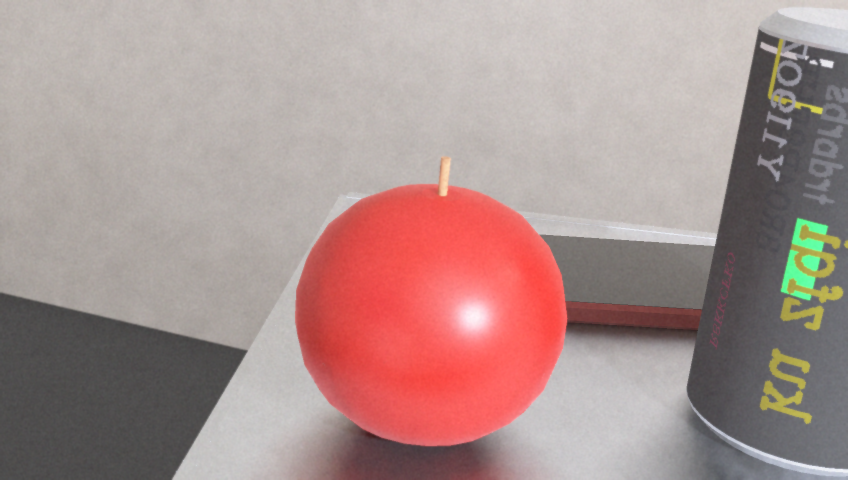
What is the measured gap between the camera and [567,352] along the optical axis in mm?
343

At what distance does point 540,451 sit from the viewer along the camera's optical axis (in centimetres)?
28.2

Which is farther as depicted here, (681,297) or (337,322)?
(681,297)

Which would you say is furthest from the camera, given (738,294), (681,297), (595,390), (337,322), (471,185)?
(471,185)

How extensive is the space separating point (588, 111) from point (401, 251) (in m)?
2.385

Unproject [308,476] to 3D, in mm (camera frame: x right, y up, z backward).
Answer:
(-30, -62, -261)

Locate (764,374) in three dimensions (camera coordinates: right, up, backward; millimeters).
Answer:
(94, -37, -277)

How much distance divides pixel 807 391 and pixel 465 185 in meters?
2.473

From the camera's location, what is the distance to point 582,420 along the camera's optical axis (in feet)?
0.986

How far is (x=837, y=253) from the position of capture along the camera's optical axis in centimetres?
25.8

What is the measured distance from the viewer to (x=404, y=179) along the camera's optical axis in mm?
2788

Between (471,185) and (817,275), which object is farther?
(471,185)

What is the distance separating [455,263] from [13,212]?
3283 mm

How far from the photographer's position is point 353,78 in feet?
8.994

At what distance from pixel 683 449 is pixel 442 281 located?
98mm

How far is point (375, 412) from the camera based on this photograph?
25.5cm

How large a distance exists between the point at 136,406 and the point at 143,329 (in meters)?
0.482

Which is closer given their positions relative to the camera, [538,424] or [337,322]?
[337,322]

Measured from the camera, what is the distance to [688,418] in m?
0.307

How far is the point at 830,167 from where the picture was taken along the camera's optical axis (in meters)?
0.254

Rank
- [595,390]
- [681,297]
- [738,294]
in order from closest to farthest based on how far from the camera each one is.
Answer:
[738,294]
[595,390]
[681,297]

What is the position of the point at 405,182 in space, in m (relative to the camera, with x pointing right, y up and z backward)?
(-0.051, 0.160, -2.789)

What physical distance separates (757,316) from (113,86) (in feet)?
9.613
